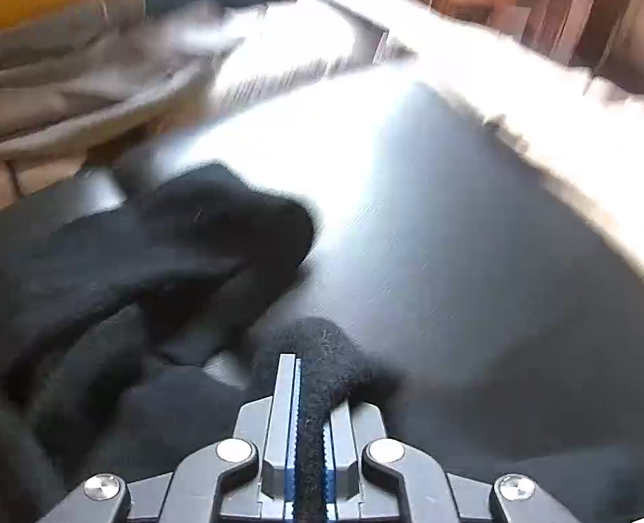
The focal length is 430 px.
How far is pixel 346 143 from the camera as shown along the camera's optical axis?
16.41 inches

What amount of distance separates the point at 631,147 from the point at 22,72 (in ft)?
3.111

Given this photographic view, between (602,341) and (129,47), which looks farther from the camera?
(129,47)

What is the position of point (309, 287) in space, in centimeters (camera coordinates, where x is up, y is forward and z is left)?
(-1.9, 30.2, 0.9)

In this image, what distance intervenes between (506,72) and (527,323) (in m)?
0.434

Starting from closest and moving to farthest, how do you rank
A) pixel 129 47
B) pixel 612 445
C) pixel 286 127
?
pixel 612 445 → pixel 286 127 → pixel 129 47

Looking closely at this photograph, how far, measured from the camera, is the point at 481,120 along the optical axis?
0.487 meters

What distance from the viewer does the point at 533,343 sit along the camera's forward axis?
11.23 inches

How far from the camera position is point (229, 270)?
284 millimetres

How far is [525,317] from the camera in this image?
29.9 cm

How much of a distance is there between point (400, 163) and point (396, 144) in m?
0.034

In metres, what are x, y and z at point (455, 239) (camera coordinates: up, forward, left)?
(0.018, 0.343, -0.112)

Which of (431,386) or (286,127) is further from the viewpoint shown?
(286,127)

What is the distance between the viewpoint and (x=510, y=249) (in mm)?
343

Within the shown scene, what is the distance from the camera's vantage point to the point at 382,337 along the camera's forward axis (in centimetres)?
28.1

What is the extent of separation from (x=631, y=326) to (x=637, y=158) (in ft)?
1.082

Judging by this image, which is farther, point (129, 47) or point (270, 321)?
point (129, 47)

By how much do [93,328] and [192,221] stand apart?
110mm

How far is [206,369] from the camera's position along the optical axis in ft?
0.849

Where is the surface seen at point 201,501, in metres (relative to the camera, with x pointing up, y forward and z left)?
(-0.041, 0.062, 0.020)

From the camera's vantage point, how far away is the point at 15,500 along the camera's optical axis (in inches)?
6.72

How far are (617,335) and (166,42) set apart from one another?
29.31 inches

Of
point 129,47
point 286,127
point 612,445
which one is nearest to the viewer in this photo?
point 612,445
